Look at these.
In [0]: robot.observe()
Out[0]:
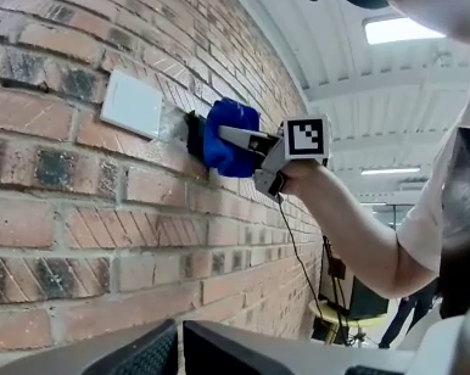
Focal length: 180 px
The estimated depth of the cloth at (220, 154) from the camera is 0.346 m.
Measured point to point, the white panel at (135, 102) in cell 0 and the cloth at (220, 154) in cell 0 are 0.168 m apart.
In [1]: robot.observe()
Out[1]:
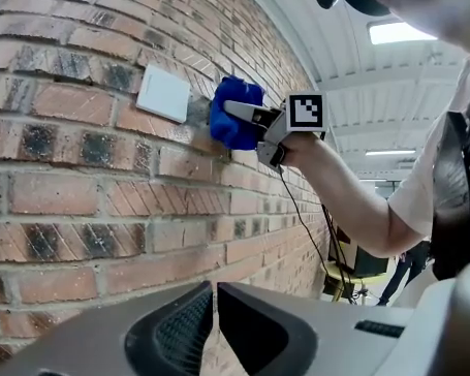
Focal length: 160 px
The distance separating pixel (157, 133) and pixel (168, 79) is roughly 0.108 m.
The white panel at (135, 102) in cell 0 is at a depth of 0.238 m.
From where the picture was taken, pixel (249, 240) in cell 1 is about 0.418 m away.
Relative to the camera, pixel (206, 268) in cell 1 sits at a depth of 0.293 m.
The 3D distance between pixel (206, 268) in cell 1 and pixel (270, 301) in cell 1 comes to 0.259 m.
